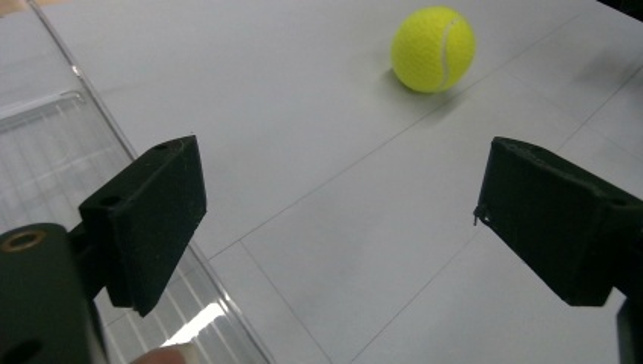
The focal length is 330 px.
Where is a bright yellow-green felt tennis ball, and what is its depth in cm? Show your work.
Position in the image: (434, 41)
Opposite edges: (397, 32), (468, 67)
Size in the image = sqrt((468 - 397)**2 + (67 - 32)**2) = 79 px
Physical size ~ 6.2 cm
Distance = focal length * physical size / size in the image = 330 * 6.2 / 79 = 25.9 cm
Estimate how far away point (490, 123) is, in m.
0.282
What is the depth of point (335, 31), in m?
0.328
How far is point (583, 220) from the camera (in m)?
0.066
